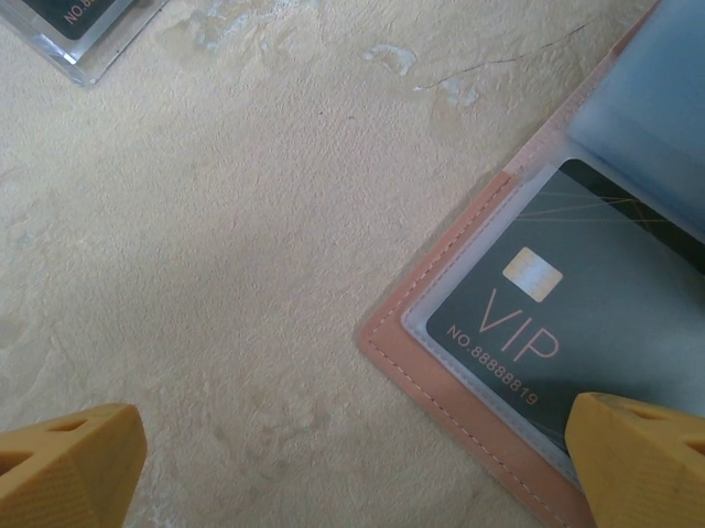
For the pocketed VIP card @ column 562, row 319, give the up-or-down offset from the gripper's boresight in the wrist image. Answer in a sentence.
Offset is 1.7cm up.
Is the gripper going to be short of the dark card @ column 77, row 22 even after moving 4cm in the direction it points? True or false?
True.
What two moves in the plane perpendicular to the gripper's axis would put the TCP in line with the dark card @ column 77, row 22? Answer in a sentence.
Shift 8.6cm to the left and 8.1cm up.
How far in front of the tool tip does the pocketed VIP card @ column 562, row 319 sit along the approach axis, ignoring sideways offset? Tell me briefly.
About 1.3cm along the axis.
